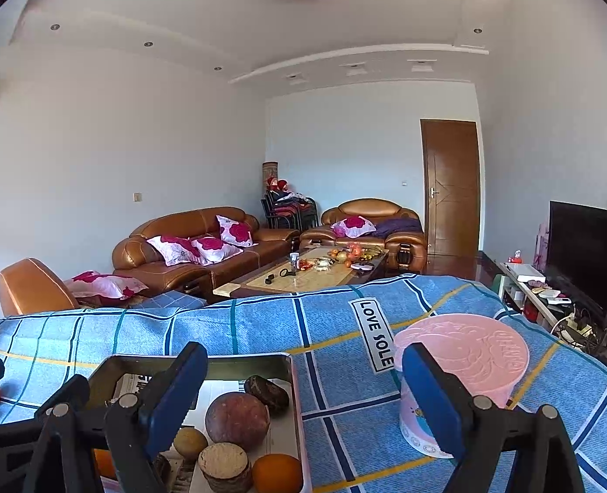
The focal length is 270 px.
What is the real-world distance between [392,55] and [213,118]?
8.551 feet

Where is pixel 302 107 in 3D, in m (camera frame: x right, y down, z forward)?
(-0.018, -2.411, 4.201)

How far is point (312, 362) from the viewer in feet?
0.860

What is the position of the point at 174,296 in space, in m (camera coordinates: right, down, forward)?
(-0.738, 0.272, 1.395)

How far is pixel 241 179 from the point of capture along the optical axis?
156.38 inches

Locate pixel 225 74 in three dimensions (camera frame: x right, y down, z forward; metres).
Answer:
(-1.132, -2.567, 3.260)

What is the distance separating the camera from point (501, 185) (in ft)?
9.074

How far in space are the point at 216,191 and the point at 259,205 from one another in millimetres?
1023

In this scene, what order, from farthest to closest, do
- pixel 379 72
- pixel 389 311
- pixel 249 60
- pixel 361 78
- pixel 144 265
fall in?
pixel 361 78, pixel 379 72, pixel 249 60, pixel 144 265, pixel 389 311

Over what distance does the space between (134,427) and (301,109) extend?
4.822m

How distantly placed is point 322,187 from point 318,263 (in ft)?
8.771

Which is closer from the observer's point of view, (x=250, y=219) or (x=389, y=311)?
(x=389, y=311)

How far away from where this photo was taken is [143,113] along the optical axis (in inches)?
91.63

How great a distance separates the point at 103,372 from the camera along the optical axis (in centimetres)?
19.7

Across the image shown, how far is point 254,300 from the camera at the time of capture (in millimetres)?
324

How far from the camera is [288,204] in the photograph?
3.960 metres

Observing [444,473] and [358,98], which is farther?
[358,98]

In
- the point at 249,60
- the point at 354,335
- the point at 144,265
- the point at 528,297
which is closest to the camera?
the point at 354,335

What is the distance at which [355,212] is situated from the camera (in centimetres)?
378.5

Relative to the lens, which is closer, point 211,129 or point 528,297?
point 528,297

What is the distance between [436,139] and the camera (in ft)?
11.715

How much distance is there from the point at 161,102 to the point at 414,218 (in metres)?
3.562

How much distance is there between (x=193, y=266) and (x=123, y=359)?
76.13 inches
